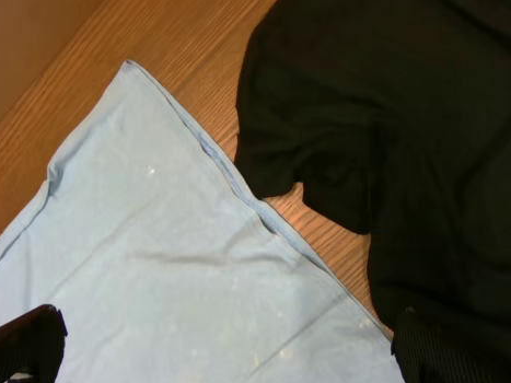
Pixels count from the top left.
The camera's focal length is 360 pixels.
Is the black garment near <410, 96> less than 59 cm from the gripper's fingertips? Yes.
